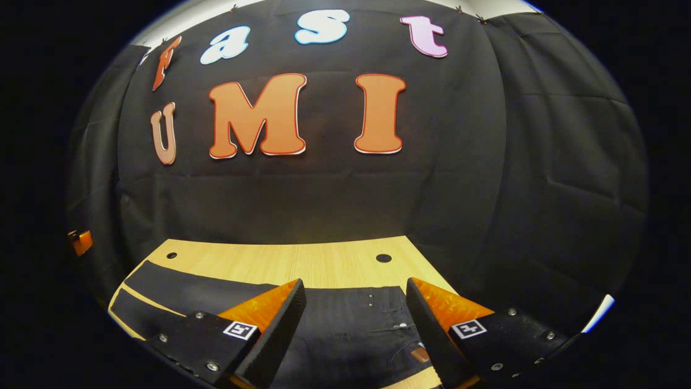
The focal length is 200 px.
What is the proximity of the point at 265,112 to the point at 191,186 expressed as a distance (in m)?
0.431

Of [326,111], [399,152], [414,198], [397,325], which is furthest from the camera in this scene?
[414,198]

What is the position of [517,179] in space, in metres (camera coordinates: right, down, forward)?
(0.654, -0.064, 0.541)

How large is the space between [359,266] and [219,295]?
1.432 ft

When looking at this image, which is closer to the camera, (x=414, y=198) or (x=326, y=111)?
(x=326, y=111)

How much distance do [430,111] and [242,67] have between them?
2.108 ft

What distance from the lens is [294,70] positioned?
47.0 centimetres

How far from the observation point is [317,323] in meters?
0.346

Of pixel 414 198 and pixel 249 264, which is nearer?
pixel 249 264

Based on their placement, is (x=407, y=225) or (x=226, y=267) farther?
(x=407, y=225)

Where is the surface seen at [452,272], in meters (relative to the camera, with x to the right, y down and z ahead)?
(0.492, 0.413, 0.754)

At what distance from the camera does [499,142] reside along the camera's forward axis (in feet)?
1.970

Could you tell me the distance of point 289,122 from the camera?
53.8 cm

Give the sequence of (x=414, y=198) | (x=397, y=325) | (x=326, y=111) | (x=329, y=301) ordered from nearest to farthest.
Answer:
(x=397, y=325) < (x=329, y=301) < (x=326, y=111) < (x=414, y=198)

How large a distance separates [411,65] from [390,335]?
833 mm

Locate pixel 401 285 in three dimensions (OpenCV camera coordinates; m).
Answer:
(0.157, 0.291, 0.490)

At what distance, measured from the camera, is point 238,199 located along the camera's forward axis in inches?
24.66

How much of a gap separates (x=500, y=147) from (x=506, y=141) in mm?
42

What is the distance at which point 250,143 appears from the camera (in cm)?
55.2

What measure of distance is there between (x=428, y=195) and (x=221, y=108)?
79.6 cm

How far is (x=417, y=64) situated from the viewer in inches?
18.89

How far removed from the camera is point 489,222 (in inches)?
25.93

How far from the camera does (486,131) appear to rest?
1.903 ft
